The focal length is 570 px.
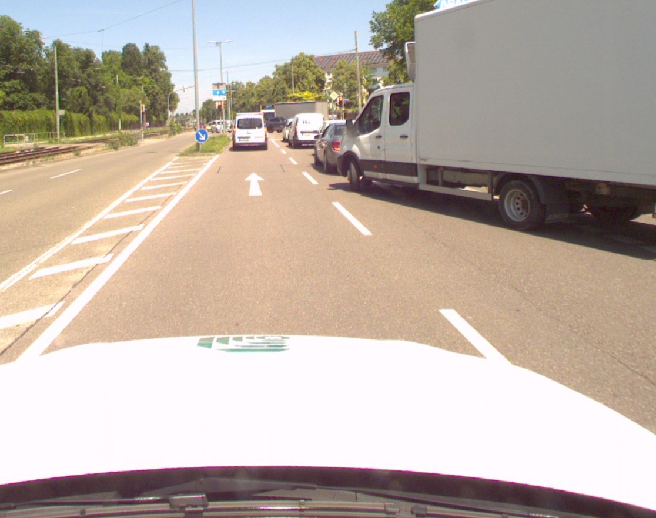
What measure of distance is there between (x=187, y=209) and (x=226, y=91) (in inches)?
1567

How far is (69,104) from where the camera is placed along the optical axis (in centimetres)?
7025

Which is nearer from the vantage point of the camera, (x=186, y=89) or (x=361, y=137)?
(x=361, y=137)

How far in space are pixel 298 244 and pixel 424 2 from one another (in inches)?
2217

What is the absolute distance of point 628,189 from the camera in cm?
760

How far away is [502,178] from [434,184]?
1.40 m

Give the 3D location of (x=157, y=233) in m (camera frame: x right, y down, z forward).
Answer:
(-2.31, -0.31, 7.59)

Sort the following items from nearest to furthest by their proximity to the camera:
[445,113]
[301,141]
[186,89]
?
[445,113] < [301,141] < [186,89]

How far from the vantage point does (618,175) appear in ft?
23.0

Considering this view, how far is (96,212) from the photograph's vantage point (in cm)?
923

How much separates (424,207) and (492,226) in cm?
192

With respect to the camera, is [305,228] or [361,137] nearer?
[305,228]

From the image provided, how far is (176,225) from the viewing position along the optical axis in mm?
8159

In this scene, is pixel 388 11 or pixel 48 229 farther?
pixel 388 11

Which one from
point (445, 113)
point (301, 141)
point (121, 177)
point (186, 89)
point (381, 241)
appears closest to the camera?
point (381, 241)

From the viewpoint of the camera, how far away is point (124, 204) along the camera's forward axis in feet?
33.2

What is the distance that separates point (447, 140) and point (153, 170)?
11.0 m

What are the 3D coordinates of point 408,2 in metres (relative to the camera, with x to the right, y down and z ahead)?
(8.51, -26.14, 57.16)

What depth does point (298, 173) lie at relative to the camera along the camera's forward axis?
52.5 ft

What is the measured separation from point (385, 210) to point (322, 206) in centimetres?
107

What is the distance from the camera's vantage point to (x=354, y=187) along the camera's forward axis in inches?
481

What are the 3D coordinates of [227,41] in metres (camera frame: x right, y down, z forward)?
(-8.99, -18.96, 48.06)

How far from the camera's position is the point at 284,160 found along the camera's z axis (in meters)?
20.8
